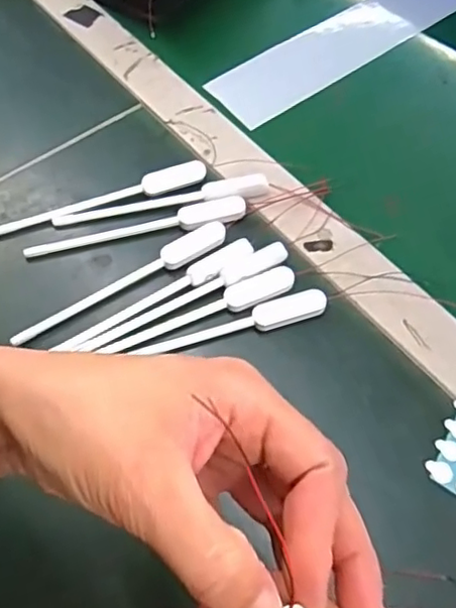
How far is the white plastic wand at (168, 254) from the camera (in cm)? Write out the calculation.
Edge pixels: (12, 345), (224, 223)
Real size ≈ 15.0 cm
Apparent size = √((224 - 12)² + (345 - 223)²) = 245 px
Focal length ≈ 620 px
Depth = focal length · real size / apparent size = 620 · 15.0 / 245 = 38.0 cm
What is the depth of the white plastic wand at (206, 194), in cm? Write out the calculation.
Edge pixels: (52, 217), (269, 184)
Real size ≈ 14.7 cm
Apparent size = √((269 - 52)² + (217 - 184)²) = 219 px
Depth = focal length · real size / apparent size = 620 · 14.7 / 219 = 41.6 cm
